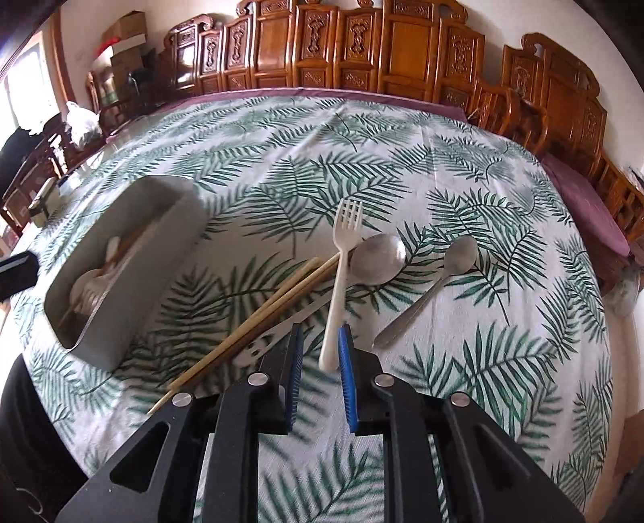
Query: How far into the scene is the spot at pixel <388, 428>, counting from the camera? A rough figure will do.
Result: 62 mm.
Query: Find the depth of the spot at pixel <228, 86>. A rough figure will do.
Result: 1128 mm.
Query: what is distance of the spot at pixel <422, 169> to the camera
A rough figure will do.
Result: 310 mm.
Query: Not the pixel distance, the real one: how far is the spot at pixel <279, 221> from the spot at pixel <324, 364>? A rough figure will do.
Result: 153 mm.
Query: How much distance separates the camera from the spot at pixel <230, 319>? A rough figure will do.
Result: 188 mm.
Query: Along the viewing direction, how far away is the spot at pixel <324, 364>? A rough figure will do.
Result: 159 mm.
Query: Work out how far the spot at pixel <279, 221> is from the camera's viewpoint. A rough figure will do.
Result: 251 mm.
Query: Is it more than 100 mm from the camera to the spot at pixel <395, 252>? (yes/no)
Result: Yes.
